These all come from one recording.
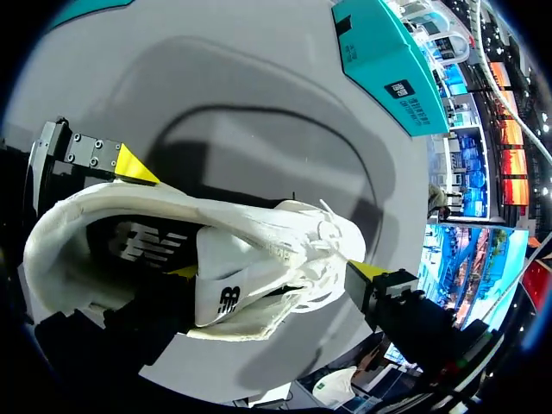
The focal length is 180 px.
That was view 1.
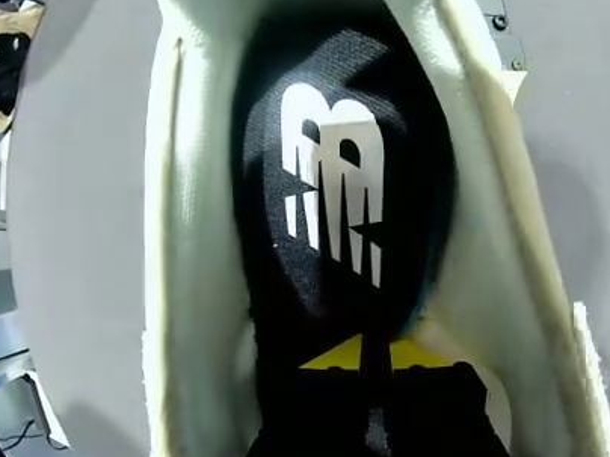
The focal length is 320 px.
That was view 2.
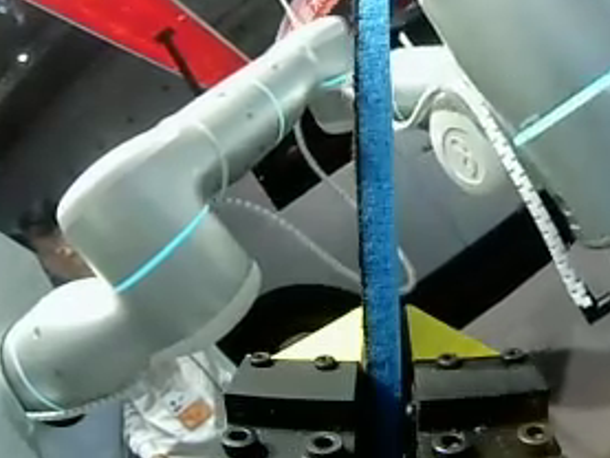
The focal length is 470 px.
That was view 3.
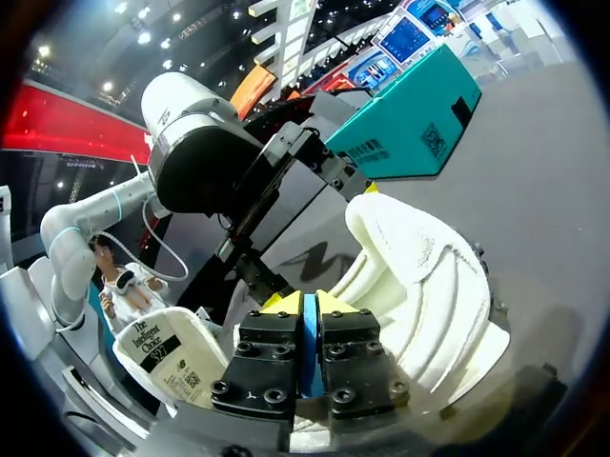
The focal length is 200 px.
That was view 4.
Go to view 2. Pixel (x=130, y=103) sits 164 mm from the camera.
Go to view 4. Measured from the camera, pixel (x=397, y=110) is 228 mm away.
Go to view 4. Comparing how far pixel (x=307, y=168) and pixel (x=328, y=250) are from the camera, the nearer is pixel (x=328, y=250).
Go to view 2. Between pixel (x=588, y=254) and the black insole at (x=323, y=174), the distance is 130 mm.
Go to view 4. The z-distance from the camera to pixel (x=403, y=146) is 269 mm.
